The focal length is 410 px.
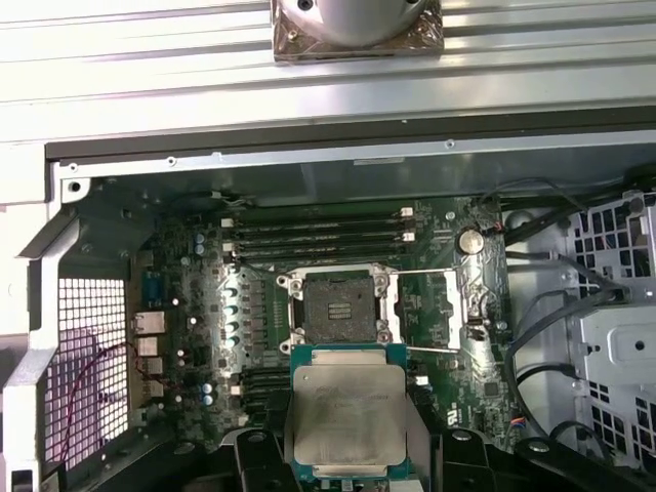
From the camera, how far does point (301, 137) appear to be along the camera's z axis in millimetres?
200

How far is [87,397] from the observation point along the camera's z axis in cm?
25.4

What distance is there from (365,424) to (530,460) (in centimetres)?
6.7

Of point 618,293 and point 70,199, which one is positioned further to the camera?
point 618,293

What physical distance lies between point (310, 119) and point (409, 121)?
0.642ft

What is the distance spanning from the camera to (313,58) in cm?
38.2

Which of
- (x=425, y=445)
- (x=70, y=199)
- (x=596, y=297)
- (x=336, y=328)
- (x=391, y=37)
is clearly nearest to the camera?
(x=425, y=445)

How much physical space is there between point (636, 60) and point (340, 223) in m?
0.313

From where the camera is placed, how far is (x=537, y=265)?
0.355 metres

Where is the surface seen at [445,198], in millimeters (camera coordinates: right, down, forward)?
(102, -45, 347)

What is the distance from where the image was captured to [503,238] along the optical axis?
35.2 centimetres

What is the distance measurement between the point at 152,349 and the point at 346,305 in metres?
0.157

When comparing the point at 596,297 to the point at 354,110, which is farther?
the point at 354,110

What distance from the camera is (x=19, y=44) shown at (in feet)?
1.242

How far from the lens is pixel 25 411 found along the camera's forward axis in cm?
19.5

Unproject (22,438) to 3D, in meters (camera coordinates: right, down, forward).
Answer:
(-0.147, 0.091, 0.195)

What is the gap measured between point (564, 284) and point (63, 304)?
1.246 feet

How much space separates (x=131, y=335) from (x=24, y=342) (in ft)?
0.345

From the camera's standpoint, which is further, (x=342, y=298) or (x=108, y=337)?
(x=342, y=298)

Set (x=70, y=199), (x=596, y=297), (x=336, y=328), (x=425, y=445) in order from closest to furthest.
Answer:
(x=425, y=445), (x=70, y=199), (x=596, y=297), (x=336, y=328)

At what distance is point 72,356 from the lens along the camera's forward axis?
24.1cm

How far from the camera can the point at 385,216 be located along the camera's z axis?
343 millimetres

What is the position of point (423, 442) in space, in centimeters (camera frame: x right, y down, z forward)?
(3.0, 5.9, 12.4)
